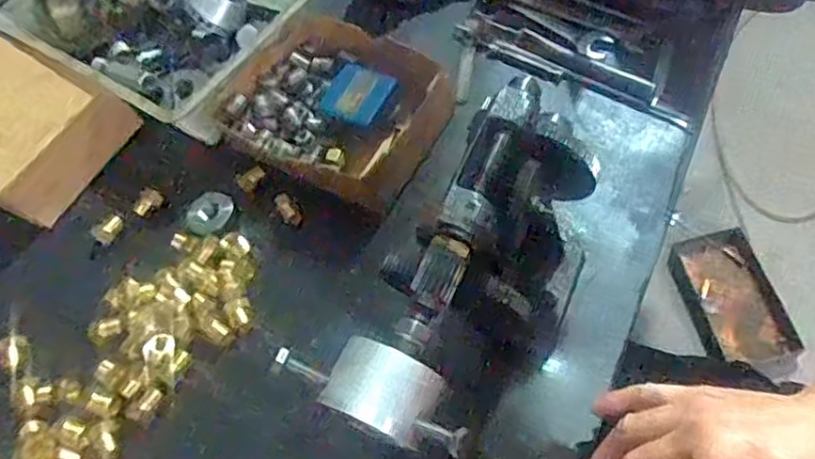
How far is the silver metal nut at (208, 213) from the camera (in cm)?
51.5
